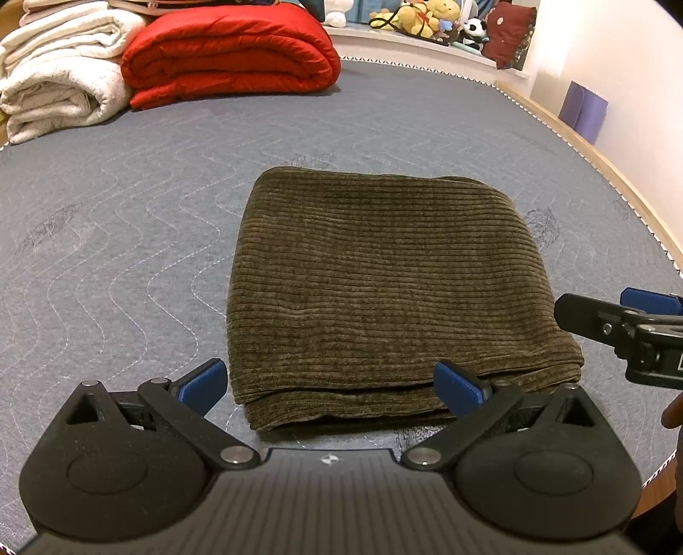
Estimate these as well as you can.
What's the distance to the spot at pixel 324,124 from the camera position in mm? Tell me briefly.
Answer:
641 mm.
camera to the spot at pixel 515,285 distance pls
In mm, please. Tell me briefly.
Answer:
I'd say 287 mm.
Figure out the depth difference between the spot at pixel 413,134 and the closer spot at pixel 535,531
In mm, please. Tell me briefly.
Answer:
About 620 mm further away.
Give an estimate of the distance between the spot at pixel 535,531 and the spot at pixel 588,271. In mm, please. Tell me briefly.
Answer:
Best guess: 558 mm.
